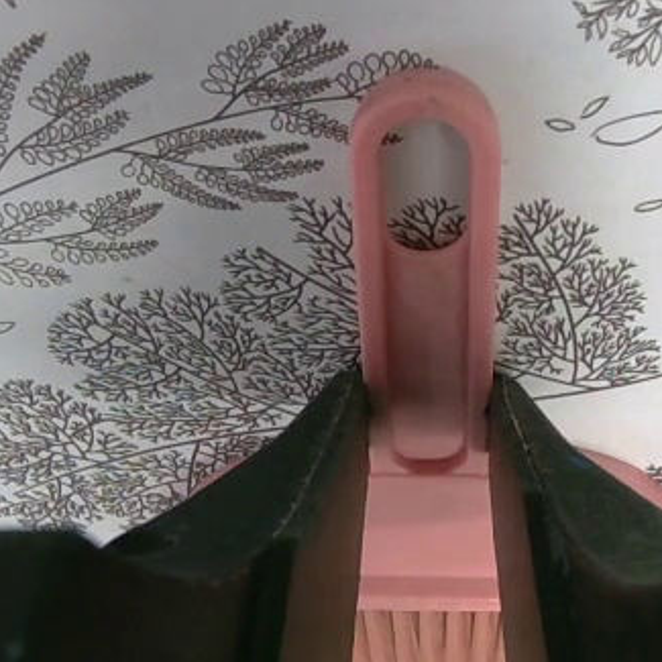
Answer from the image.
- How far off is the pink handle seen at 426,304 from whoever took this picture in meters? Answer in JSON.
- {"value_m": 0.129}
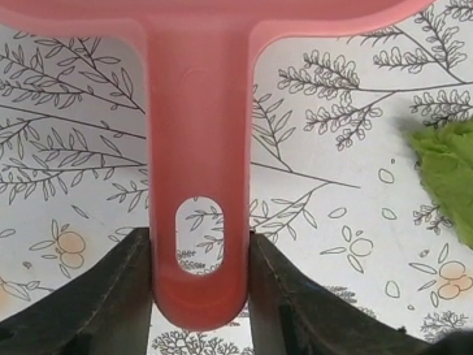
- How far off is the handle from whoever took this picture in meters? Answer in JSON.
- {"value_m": 0.122}
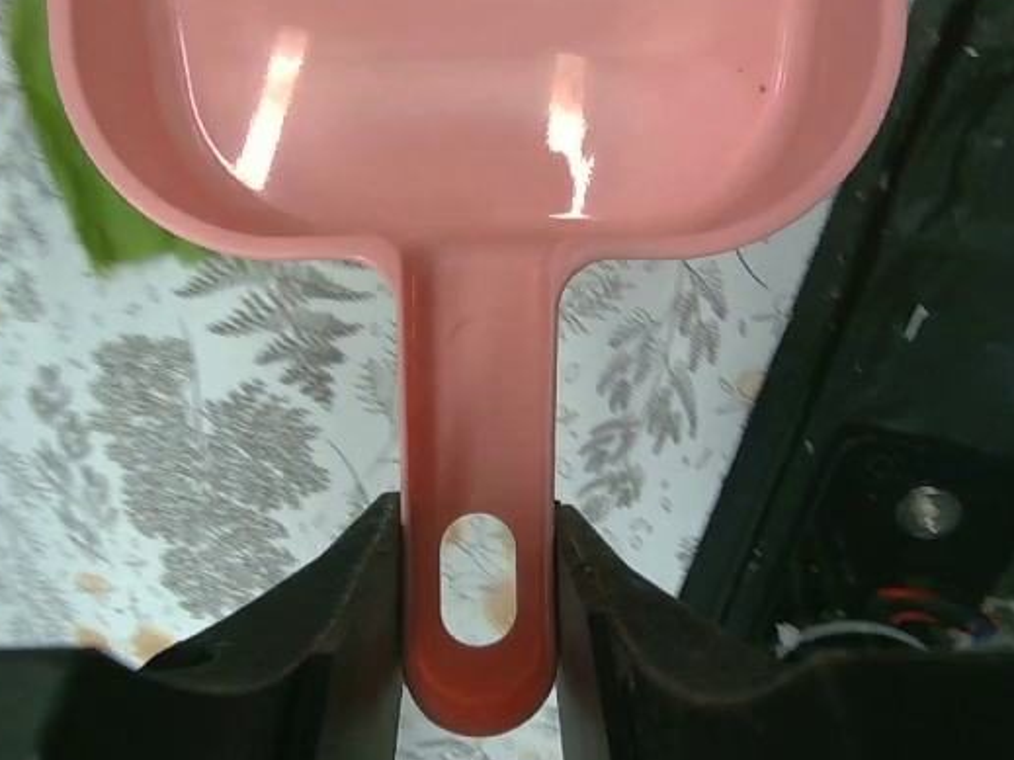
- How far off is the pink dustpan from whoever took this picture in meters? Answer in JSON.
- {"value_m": 0.148}
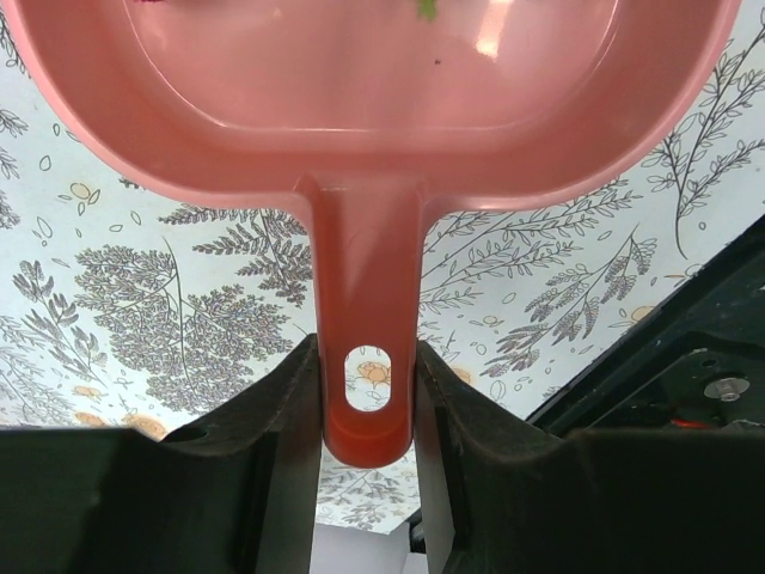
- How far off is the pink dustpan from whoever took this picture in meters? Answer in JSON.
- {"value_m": 0.129}
